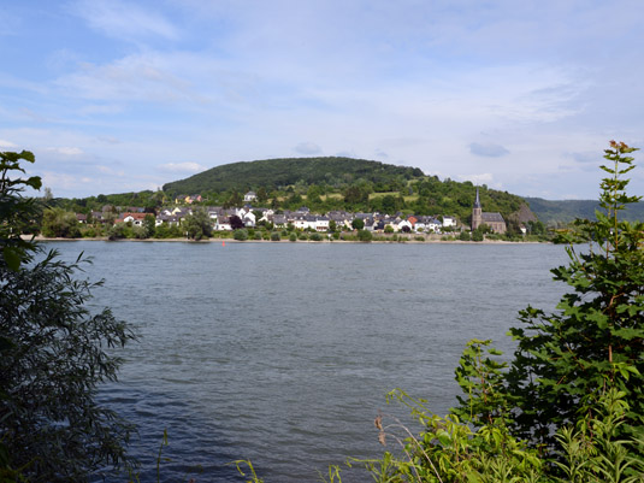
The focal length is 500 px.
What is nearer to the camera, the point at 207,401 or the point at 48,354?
the point at 48,354

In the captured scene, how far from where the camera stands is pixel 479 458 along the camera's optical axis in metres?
4.04

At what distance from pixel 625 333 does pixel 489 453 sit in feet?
5.20

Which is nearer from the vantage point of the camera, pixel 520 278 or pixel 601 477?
pixel 601 477

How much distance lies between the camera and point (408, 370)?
18850 mm

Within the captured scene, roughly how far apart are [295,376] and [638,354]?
49.2 feet

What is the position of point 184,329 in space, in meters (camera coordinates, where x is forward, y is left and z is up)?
(26.68, 7.23, -4.64)

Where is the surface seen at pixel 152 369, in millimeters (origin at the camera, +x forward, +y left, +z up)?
(19606, 6568, -4944)

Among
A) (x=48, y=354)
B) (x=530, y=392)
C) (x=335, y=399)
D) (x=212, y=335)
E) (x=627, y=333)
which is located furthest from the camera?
(x=212, y=335)

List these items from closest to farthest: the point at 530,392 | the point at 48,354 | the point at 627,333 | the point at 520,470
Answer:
the point at 520,470 → the point at 627,333 → the point at 530,392 → the point at 48,354

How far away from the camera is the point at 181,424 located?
14088 mm

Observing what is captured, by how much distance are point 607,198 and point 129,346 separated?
870 inches

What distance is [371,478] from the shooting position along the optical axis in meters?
11.5

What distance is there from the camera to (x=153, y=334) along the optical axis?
2536 cm

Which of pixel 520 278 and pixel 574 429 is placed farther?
pixel 520 278

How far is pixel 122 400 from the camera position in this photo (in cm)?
1586

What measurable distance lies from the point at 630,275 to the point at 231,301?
33318 millimetres

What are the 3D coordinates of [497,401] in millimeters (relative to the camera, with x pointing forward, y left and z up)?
(4631, -1628, -1483)

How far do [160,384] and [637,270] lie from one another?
53.7ft

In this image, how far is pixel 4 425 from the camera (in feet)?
23.1

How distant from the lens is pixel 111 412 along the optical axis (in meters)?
9.55

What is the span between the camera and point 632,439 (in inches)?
160

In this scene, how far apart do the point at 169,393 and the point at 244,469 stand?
6.02 metres
